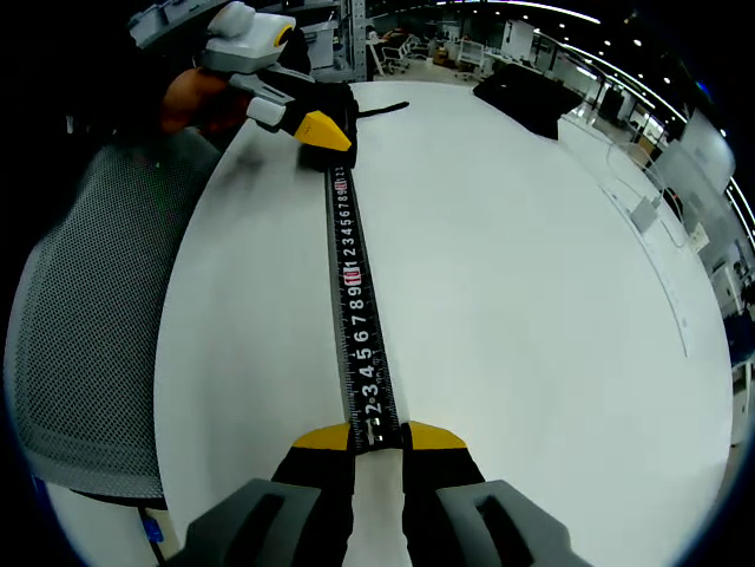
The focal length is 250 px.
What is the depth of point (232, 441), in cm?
11.6
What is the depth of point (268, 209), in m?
0.198
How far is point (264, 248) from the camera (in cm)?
17.8
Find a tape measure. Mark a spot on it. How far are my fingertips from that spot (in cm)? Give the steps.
Where the fingertips would meet: pixel (387, 413), depth ≈ 12.5 cm
Tape measure: pixel (366, 377), depth ≈ 12.2 cm
Ahead = object depth - fingertip depth = 12.2 - 12.5 = -0.3 cm
Right of the fingertips ≈ -1.1 cm
Down from the fingertips ≈ -2.2 cm
Total distance = √(ahead² + right² + down²) = √((-0.3)² + (-1.1)² + (-2.2)²) = 2.5 cm
